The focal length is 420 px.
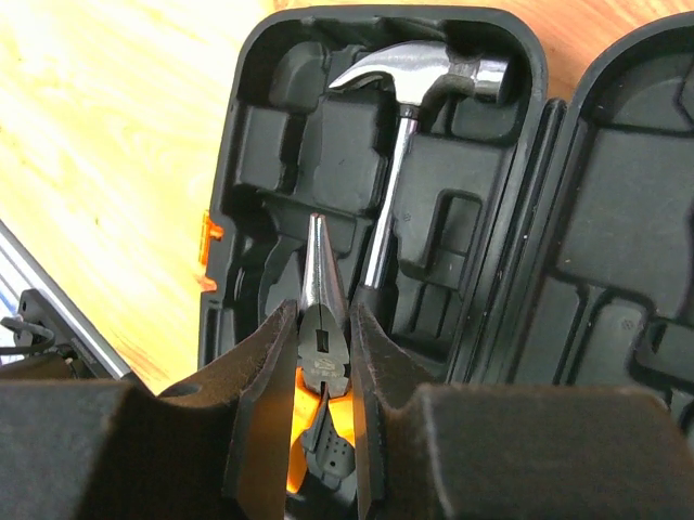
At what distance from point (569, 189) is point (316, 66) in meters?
0.14

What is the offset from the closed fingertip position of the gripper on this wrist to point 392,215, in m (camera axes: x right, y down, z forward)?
(0.028, -0.038, 0.037)

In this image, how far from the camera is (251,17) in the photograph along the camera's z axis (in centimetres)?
23.7

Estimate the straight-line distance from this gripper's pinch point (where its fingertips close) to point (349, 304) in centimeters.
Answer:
5.8

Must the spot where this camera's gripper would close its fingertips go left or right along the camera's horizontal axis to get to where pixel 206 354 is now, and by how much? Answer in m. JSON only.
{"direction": "left", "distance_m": 0.073}

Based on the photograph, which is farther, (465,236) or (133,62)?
(133,62)

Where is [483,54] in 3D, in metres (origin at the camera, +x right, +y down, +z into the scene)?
(0.052, -0.076, 0.156)

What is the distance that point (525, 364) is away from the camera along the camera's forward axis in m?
0.16

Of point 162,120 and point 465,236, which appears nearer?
point 465,236

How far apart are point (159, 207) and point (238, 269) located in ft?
0.36

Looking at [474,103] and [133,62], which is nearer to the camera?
[474,103]

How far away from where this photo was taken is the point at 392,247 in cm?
19.1

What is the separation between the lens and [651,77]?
14.1 cm

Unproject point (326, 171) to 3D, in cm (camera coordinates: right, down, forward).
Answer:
(-0.8, -3.9, 19.3)

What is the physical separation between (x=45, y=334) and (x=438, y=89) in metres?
0.39

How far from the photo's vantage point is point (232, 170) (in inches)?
8.55

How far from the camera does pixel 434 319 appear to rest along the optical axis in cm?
19.9

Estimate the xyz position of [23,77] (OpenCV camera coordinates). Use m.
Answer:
(-0.282, -0.158, 0.367)

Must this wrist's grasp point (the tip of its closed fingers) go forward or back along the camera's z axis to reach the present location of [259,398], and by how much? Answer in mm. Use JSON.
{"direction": "back", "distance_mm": 68}

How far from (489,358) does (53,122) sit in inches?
15.24

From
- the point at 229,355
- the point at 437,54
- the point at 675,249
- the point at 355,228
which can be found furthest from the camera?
the point at 355,228

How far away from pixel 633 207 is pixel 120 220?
0.32 metres

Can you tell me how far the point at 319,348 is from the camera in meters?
0.14

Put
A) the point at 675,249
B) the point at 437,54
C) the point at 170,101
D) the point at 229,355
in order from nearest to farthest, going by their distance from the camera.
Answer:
the point at 229,355, the point at 675,249, the point at 437,54, the point at 170,101

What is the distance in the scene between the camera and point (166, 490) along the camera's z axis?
1.89 inches

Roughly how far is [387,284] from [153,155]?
19.9 centimetres

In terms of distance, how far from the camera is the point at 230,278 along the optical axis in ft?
0.75
